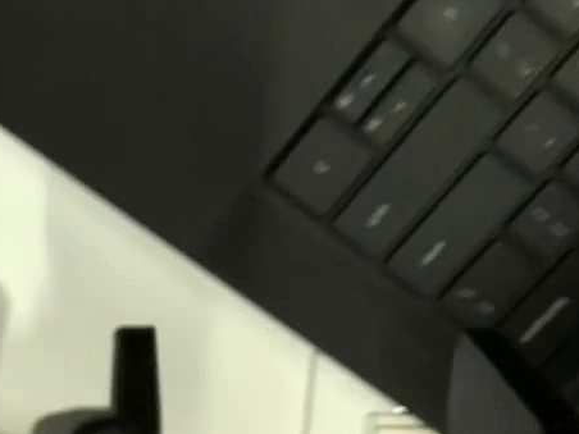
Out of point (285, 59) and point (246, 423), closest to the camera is point (285, 59).
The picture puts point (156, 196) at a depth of 9.1 in.
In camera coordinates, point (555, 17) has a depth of 9.2 in.
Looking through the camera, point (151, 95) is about 8.8 in away.
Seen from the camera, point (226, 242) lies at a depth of 9.3 in.
